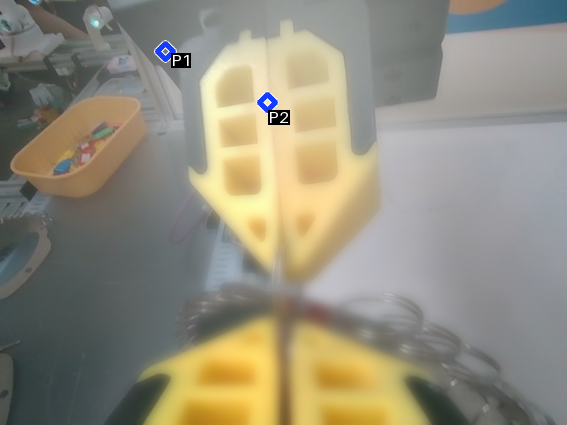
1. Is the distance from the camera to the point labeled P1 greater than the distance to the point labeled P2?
Yes.
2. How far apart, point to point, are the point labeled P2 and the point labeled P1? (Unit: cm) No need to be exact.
About 5 centimeters.
